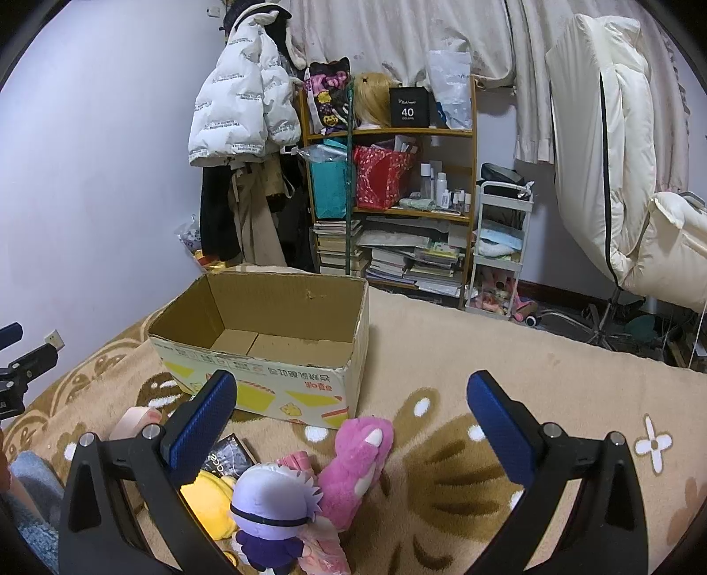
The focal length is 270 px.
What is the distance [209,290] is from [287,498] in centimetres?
31.1

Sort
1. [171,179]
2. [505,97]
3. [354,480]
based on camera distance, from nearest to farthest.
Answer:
[354,480] → [505,97] → [171,179]

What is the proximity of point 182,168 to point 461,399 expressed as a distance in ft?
4.71

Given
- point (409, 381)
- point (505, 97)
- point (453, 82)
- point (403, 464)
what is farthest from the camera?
point (505, 97)

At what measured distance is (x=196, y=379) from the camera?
0.891 ft

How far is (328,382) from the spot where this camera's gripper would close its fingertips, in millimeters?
105

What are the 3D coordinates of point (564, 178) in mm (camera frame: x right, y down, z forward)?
(687, -373, 628)

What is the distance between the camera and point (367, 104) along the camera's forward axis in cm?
86.6

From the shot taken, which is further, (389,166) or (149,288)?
(149,288)

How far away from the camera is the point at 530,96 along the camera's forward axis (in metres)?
0.65

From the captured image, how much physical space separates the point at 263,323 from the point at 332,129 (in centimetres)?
89.9

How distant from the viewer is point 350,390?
0.24 m

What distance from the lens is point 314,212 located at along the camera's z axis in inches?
45.65

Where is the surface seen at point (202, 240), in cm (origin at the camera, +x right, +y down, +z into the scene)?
(-69.4, -24.7, 110.8)

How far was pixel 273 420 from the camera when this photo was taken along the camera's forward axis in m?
0.29

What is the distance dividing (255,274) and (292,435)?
8.26 inches

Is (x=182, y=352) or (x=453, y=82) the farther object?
(x=453, y=82)

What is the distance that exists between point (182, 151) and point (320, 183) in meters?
0.76

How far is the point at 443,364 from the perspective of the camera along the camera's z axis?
13.82 inches

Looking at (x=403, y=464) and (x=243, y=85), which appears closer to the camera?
(x=403, y=464)

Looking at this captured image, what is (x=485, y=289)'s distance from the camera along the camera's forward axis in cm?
108.5

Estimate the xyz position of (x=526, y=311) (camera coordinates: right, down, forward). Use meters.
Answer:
(0.768, 0.076, 1.032)

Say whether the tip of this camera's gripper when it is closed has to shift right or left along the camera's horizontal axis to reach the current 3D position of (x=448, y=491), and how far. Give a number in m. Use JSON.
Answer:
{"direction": "right", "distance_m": 0.092}

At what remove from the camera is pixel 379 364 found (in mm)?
360

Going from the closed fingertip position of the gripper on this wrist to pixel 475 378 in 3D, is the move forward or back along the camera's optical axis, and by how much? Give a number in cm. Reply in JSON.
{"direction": "back", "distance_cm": 3.2}

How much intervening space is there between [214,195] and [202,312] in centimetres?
88.0

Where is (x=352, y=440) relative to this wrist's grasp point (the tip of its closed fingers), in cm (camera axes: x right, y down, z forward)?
(-0.1, 8.7, 7.8)
